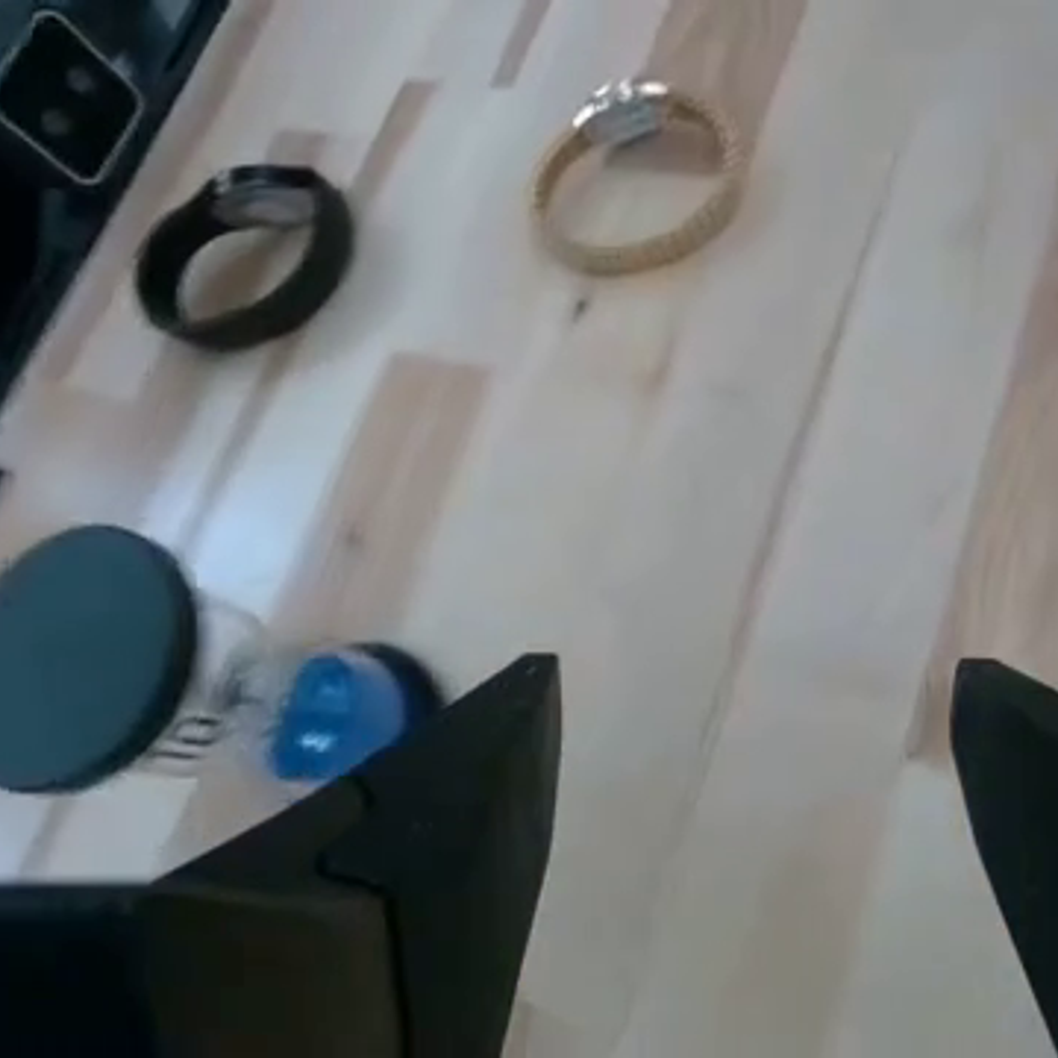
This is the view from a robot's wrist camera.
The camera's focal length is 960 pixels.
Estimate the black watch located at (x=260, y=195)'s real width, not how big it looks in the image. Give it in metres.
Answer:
~0.072 metres
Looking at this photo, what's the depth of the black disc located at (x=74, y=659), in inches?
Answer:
~6.3 inches
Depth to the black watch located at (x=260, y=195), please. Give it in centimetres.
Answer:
~29.3 centimetres
